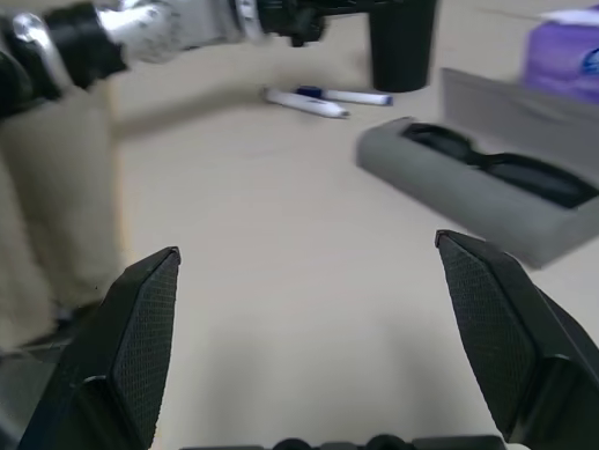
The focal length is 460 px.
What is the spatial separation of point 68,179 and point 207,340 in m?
1.144

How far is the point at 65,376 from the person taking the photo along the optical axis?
0.254 feet

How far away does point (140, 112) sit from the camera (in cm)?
51.1

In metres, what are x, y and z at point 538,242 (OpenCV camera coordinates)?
(0.120, 0.009, 0.233)

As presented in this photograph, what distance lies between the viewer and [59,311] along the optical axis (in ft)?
4.283

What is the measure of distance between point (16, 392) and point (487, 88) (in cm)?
43.3

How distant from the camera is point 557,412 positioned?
0.271ft

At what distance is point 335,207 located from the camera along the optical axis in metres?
0.306

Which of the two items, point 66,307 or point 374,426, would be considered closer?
point 374,426

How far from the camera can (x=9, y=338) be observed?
1237 mm

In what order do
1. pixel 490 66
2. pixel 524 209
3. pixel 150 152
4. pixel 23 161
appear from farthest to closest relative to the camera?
pixel 23 161, pixel 490 66, pixel 150 152, pixel 524 209

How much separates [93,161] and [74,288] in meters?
0.397

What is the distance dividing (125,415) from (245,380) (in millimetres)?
113

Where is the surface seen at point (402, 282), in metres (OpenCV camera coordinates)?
(0.053, 0.030, 0.237)

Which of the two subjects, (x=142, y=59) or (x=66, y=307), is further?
(x=66, y=307)

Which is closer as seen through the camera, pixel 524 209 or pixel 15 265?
pixel 524 209

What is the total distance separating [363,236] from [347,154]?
0.383 feet

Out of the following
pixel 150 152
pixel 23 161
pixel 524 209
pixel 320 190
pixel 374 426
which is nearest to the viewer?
pixel 374 426

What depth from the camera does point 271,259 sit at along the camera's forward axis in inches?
10.41

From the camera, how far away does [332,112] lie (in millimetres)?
440

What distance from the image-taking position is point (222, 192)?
13.40 inches

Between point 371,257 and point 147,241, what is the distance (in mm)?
145

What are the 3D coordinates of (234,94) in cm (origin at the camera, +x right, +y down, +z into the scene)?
(-7.7, -15.3, 53.1)
